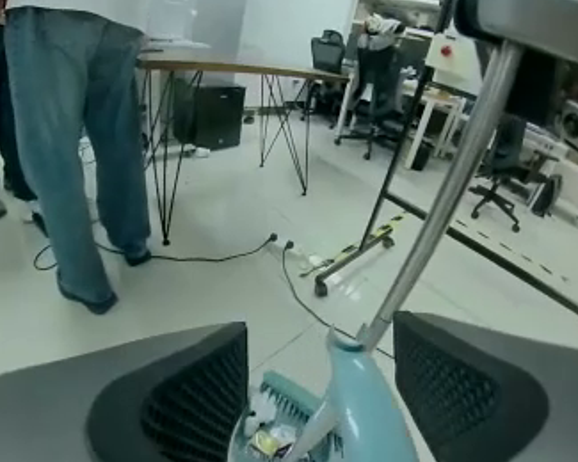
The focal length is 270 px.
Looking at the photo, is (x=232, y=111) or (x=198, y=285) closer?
(x=198, y=285)

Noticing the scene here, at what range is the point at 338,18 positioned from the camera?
280.5 centimetres

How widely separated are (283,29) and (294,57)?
14.92 inches

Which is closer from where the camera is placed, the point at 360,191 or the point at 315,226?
the point at 315,226

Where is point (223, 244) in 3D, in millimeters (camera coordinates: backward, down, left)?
(-1180, 61, 288)

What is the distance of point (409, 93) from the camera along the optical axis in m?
2.08

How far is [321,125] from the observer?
3.03 m

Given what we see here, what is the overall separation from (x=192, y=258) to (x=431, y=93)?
94.52 inches

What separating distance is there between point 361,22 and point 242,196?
341.4 centimetres

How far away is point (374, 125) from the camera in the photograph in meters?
2.35

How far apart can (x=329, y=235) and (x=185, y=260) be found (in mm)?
686

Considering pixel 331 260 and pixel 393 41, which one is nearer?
pixel 331 260

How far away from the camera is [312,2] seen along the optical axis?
241.4 cm

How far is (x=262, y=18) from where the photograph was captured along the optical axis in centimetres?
219.8

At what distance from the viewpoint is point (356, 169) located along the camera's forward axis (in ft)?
6.90

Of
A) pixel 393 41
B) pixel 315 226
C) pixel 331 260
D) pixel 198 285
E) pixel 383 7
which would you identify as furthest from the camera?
pixel 383 7

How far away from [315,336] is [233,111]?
5.376ft

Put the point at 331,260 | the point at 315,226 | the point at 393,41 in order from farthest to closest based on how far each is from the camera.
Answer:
the point at 393,41 > the point at 315,226 > the point at 331,260

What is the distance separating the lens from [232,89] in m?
1.73

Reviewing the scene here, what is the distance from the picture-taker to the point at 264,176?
5.669 ft

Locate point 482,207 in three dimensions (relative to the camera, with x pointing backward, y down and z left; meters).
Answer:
(-1.941, -0.164, -1.653)

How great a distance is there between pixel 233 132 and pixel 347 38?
2571mm

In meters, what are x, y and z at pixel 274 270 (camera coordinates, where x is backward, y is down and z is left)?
(-1.103, 0.164, 0.059)
